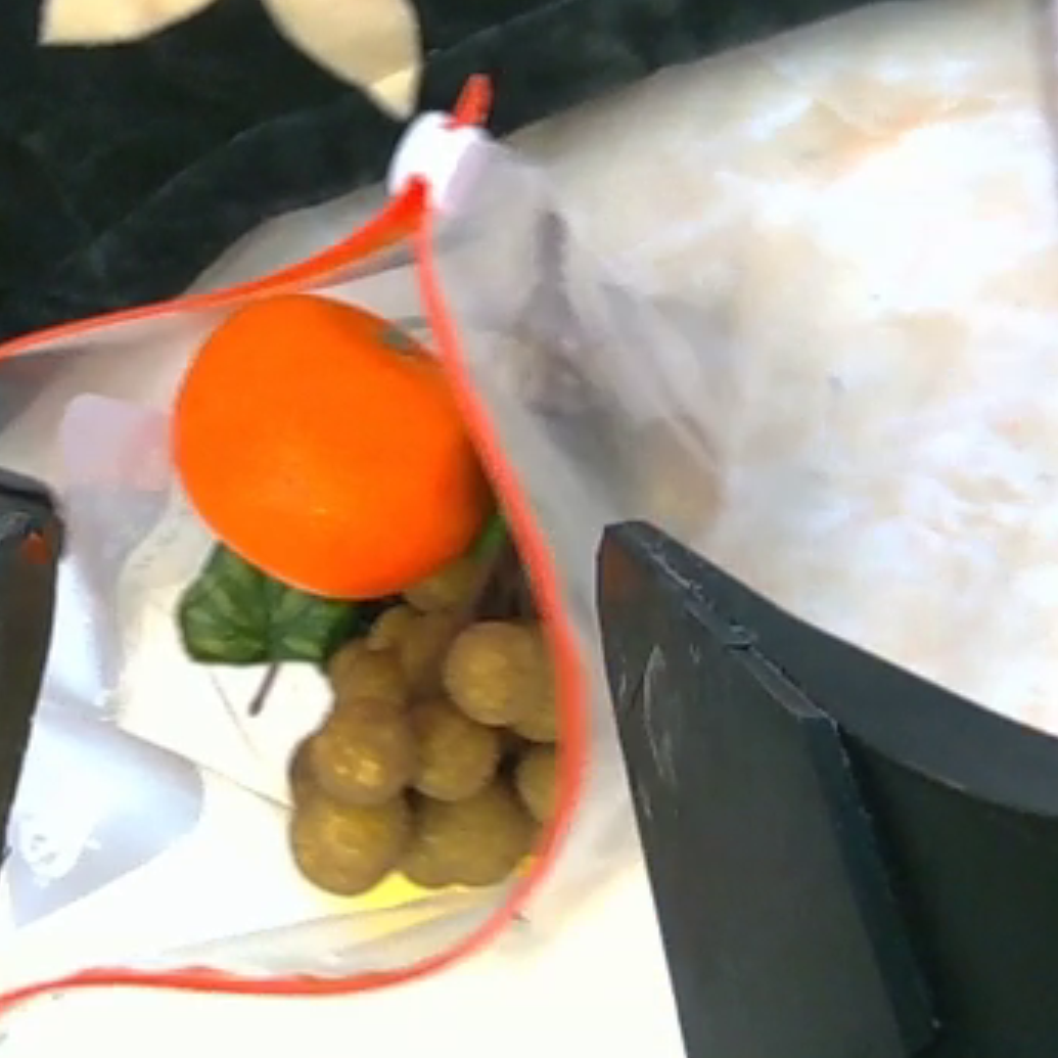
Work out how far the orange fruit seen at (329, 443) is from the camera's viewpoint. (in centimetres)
Seen from the camera, the orange fruit seen at (329, 443) lies at a depth of 25.5cm.

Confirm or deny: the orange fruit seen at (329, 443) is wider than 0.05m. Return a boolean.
true

